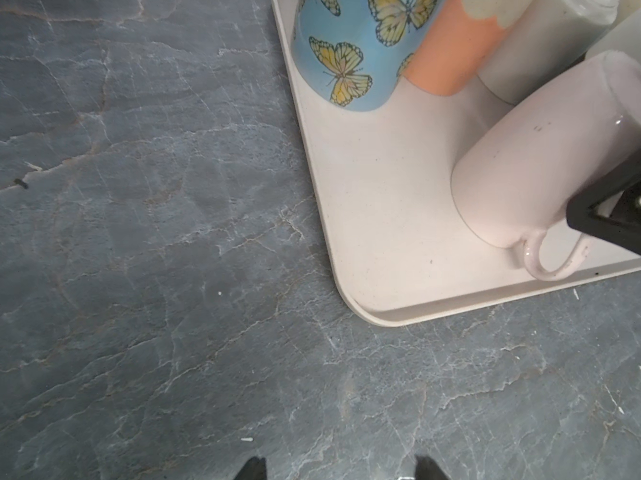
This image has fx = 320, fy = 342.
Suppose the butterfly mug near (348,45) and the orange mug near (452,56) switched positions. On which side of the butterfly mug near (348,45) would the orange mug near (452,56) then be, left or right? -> Left
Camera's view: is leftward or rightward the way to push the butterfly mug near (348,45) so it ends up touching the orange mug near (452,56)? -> Rightward
